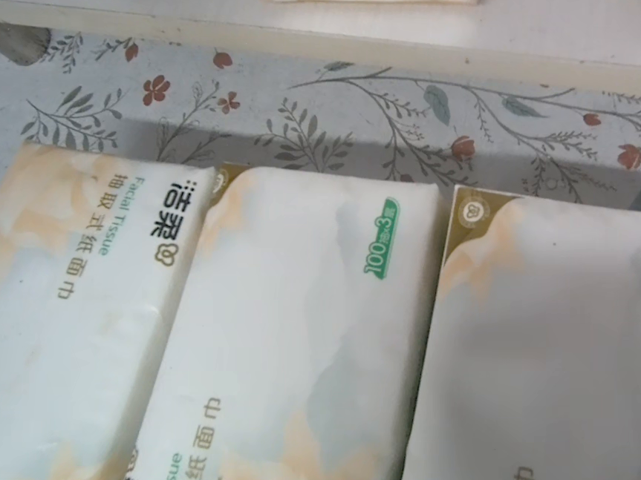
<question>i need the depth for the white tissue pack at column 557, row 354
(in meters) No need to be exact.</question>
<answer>Roughly 0.14 meters</answer>
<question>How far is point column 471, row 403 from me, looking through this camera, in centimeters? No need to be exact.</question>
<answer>Roughly 14 centimeters</answer>
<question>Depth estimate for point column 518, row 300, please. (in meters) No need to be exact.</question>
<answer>Roughly 0.15 meters</answer>
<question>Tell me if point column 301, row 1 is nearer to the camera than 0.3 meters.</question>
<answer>Yes</answer>
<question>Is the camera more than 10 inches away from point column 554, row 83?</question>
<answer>No</answer>
